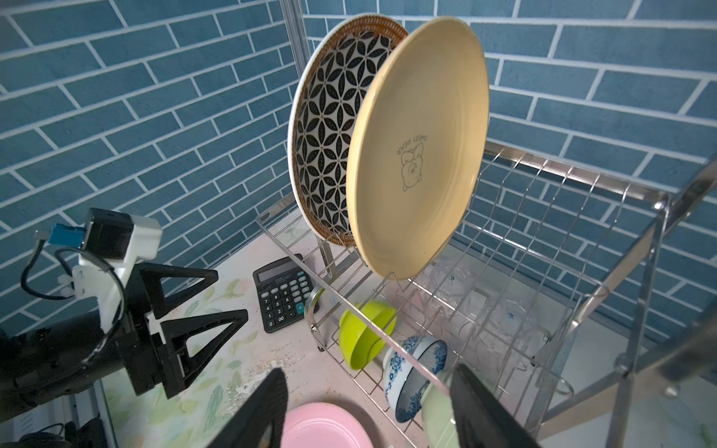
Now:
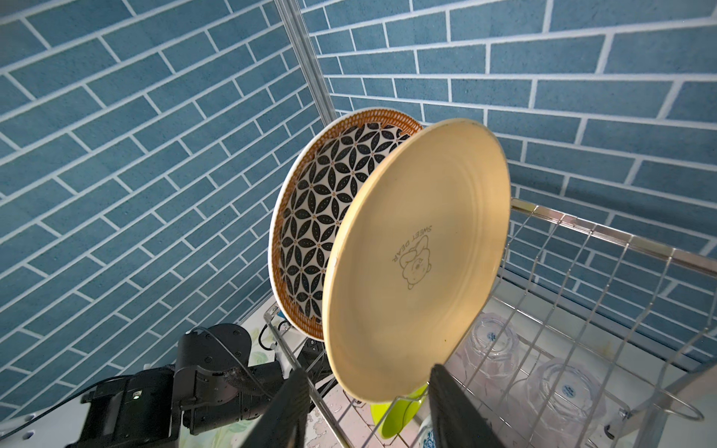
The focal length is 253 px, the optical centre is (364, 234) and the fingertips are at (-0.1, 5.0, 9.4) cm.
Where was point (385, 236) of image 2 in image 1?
[395, 125]
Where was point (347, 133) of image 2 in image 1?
[346, 42]
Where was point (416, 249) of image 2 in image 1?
[414, 152]
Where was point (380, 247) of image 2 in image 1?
[390, 134]
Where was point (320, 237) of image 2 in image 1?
[324, 140]
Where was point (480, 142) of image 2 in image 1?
[468, 55]
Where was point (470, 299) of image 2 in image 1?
[447, 220]
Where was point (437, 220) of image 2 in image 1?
[431, 131]
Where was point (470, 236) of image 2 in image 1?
[449, 159]
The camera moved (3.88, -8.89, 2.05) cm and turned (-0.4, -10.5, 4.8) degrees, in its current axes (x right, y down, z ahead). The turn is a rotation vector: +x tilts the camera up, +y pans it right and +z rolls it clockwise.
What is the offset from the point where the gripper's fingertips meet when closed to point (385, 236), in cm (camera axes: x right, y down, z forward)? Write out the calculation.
Same point in image 1: (395, 125)
Lens distortion: small
With the camera's turn undone = (395, 125) rotated by (0.4, 10.5, -4.8) degrees = (434, 114)
Shift in y = 114 - 236 = -122 px
Pixels from centre = 114 - 234 = -120 px
Depth = (focal length * move down - pixels from centre * move ahead) / shift = (253 * (-8.89) - (-120) * 2.05) / (-122) = (-2249.17 - (-246)) / (-122) = -2003.17 / (-122) = 16.4 cm
Right of the camera = (x - centre x) * depth / focal length = (385 - 364) * 16.4 / 253 = 1.4 cm
Down from the camera = (y - centre y) * depth / focal length = (236 - 234) * 16.4 / 253 = 0.1 cm
From the fingertips = (right, down, depth) - fingertips = (1.4, 0.1, 16.4) - (-0.1, 5.0, 9.4) = (1.5, -4.9, 7.0) cm
If I closed now, would that point be between the fingertips? no
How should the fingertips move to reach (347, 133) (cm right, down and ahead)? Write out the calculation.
Same point in image 1: (346, 42)
Lens distortion: small
With the camera's turn undone = (346, 42) rotated by (0.4, 10.5, -4.8) degrees = (376, 40)
Shift in y = 40 - 133 = -93 px
Pixels from centre = 40 - 234 = -194 px
Depth = (focal length * move down - pixels from centre * move ahead) / shift = (253 * (-8.89) - (-194) * 2.05) / (-93) = (-2249.17 - (-397.7)) / (-93) = -1851.47 / (-93) = 19.9 cm
Right of the camera ≈ -1.4 cm
Down from the camera ≈ -7.5 cm
From the fingertips = (right, down, depth) - fingertips = (-1.4, -7.5, 19.9) - (-0.1, 5.0, 9.4) = (-1.3, -12.5, 10.5) cm
If I closed now, would that point be between the fingertips? no
